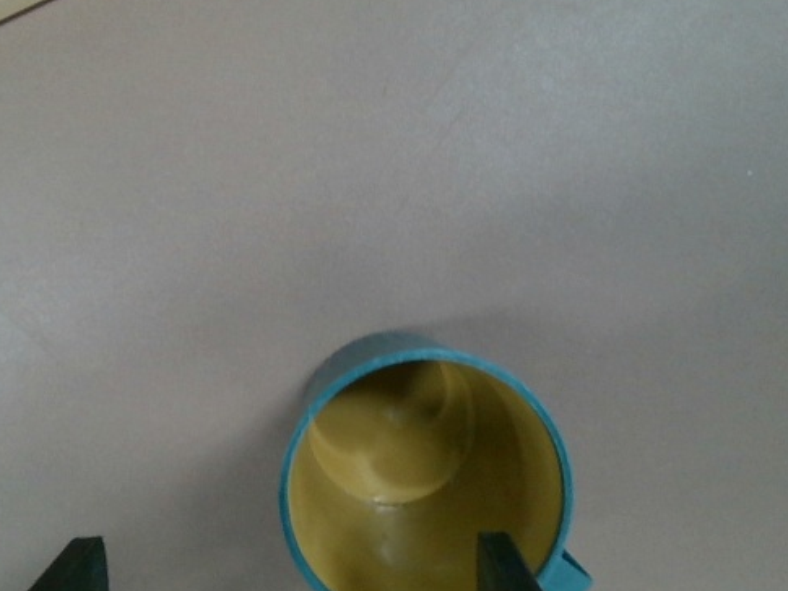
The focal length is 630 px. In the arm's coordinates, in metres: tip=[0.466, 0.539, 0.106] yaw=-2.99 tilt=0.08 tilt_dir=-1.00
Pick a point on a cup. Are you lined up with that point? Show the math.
Cup: at (428, 484)
Where the gripper would land: (296, 527)
Gap right in the image ≈ 0.047 m
Gap up in the image ≈ -0.016 m, ignoring height (the point only appears above the landing spot because of the viewpoint)
Image right, in the arm's axes = (cos(yaw), sin(yaw)) = (cos(-2.99), sin(-2.99)) = (-0.989, -0.151)
Image up, in the arm's axes = (-sin(yaw), cos(yaw)) = (0.151, -0.989)
Move = gap right · image right + gap up · image up = 0.047 · (-0.989, -0.151) + (-0.016) · (0.151, -0.989) = (-0.049, 0.009) m
Target = tip + move = (0.466, 0.539) + (-0.049, 0.009) = (0.417, 0.548) m
Distance to move = √((-0.049)² + 0.009²) = 0.050 m
Lined up (within 0.02 m)? 0.050 ≥ 0.02, so no
